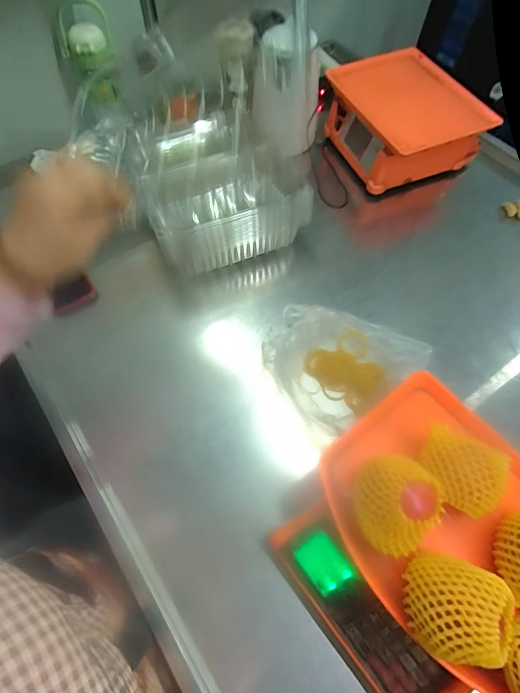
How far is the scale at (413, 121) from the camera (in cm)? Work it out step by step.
Edges: (329, 140), (473, 94)
Physical span ≈ 33.3 cm
Span in pixels = √((473 − 329)² + (140 − 94)²) = 151 px
Focal length ≈ 360 px
Distance from the camera = focal length × physical span ÷ span in pixels = 360 × 33.3 ÷ 151 = 79.4 cm
